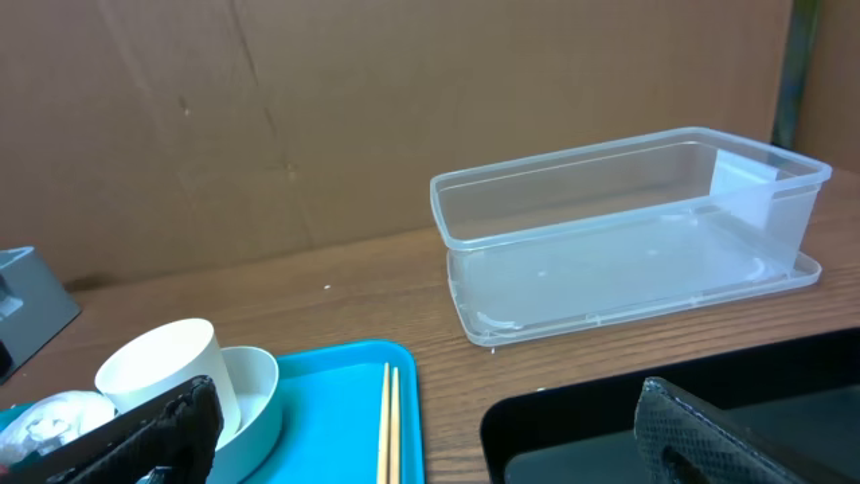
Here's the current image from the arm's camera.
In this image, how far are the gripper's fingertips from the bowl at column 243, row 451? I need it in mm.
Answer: roughly 249mm
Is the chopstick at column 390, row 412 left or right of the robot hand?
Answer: I'm going with left.
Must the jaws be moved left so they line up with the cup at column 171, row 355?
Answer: Yes
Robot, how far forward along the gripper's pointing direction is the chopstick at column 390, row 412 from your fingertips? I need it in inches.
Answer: 6.8in along the approach axis.
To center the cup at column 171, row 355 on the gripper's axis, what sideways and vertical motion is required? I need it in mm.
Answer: The gripper should go 177mm to the left and 125mm down.
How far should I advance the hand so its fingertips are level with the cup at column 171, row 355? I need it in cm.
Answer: About 16.5cm along the axis.
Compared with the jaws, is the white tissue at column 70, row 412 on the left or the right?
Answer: Easy: left.
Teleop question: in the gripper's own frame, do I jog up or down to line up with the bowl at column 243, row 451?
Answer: Move down.
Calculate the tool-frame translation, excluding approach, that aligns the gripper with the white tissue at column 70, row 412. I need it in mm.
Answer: You'd move 298mm to the left and 208mm down.
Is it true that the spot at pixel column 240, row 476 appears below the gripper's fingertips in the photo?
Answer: Yes.
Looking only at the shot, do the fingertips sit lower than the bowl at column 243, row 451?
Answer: No.
